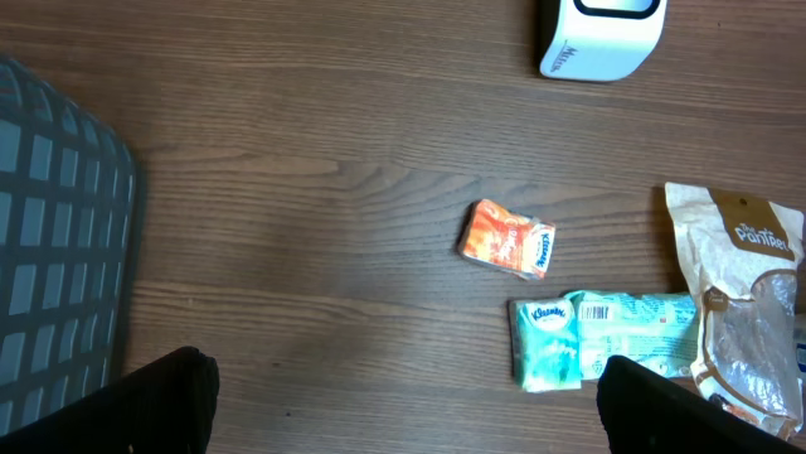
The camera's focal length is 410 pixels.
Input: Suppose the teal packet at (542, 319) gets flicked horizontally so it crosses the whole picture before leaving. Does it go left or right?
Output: left
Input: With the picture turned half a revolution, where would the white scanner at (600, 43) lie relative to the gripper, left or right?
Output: left
